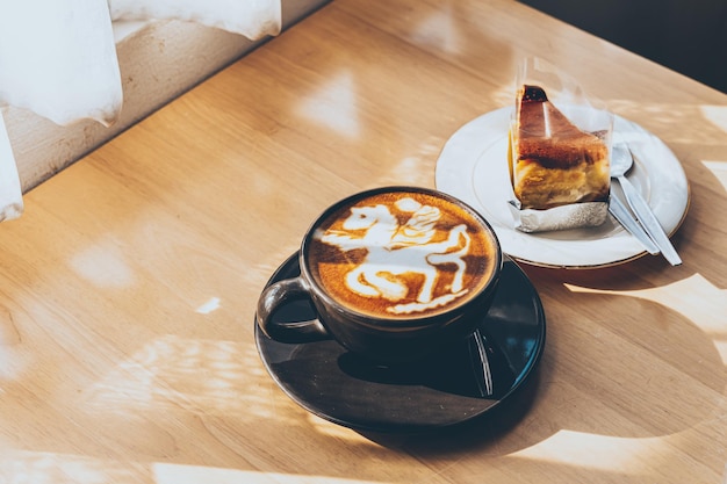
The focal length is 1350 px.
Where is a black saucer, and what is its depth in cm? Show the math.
Position in the image: (418, 384)
Opposite edges: (279, 384), (541, 349)
Size in pixels = sqrt((541 - 279)^2 + (384 - 349)^2) = 264 px
Physical size: about 15.1 cm
Depth = focal length * physical size / size in pixels = 1350 * 15.1 / 264 = 77.2 cm
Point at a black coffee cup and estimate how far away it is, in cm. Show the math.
Position in the image: (391, 275)
Opposite edges: (257, 312), (498, 245)
Size in pixels = sqrt((498 - 257)^2 + (312 - 245)^2) = 250 px
Physical size: about 13.9 cm
Depth = focal length * physical size / size in pixels = 1350 * 13.9 / 250 = 75.1 cm
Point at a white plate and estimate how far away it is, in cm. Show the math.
Position in the image: (559, 247)
Opposite edges: (436, 175), (684, 212)
Size in pixels = sqrt((684 - 436)^2 + (212 - 175)^2) = 251 px
Physical size: about 16.4 cm
Depth = focal length * physical size / size in pixels = 1350 * 16.4 / 251 = 88.2 cm
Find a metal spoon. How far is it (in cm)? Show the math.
Position in the image: (640, 203)
Opposite edges: (613, 146), (674, 265)
Size in pixels = sqrt((674 - 613)^2 + (265 - 146)^2) = 134 px
Physical size: about 8.5 cm
Depth = focal length * physical size / size in pixels = 1350 * 8.5 / 134 = 85.6 cm
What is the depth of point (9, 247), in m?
0.869
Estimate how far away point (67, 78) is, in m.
0.818
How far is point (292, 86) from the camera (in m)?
0.987
